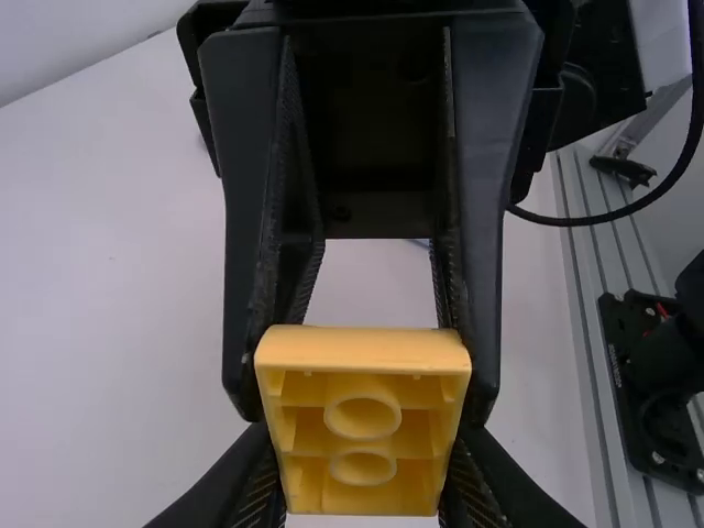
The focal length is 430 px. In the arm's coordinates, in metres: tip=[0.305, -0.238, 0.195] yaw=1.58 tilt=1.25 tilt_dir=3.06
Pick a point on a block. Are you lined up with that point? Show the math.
Block: pixel (363, 422)
Going straight down, the gripper lands at: (363, 424)
Offset right in the image ≈ -0.005 m
Offset up in the image ≈ -0.009 m
Image right, in the arm's axes = (cos(yaw), sin(yaw)) = (cos(1.58), sin(1.58)) = (-0.009, 1.000)
Image up, in the arm's axes = (-sin(yaw), cos(yaw)) = (-1.000, -0.009)
Move = offset right × image right + offset up × image up = -0.005 × (-0.009, 1.000) + (-0.009) × (-1.000, -0.009) = (0.009, -0.005) m
Target = tip + move = (0.305, -0.238) + (0.009, -0.005) = (0.314, -0.243) m
Distance to move = √(0.009² + (-0.005)²) = 0.010 m
Lined up (within 0.02 m)? 0.010 < 0.02, so yes
